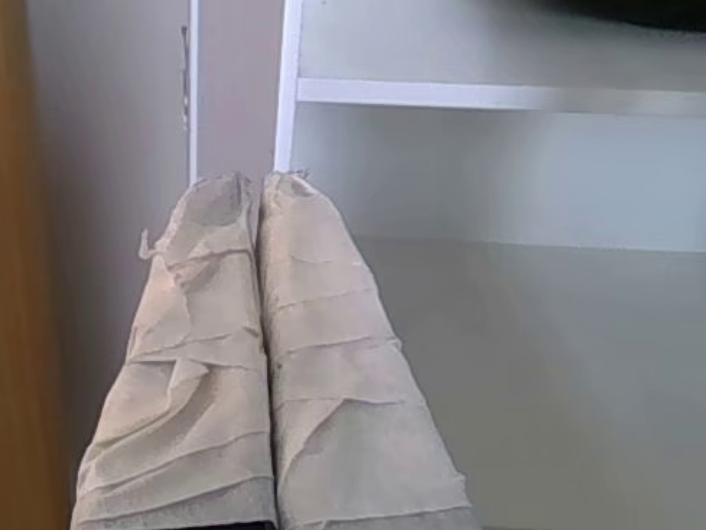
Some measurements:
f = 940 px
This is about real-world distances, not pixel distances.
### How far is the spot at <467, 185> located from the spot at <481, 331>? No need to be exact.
~21cm

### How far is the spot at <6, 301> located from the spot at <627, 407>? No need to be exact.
~83cm

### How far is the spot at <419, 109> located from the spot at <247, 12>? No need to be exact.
~71cm

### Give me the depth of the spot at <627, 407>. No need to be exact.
~112cm

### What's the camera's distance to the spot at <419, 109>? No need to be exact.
~122cm

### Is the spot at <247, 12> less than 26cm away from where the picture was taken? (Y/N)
N

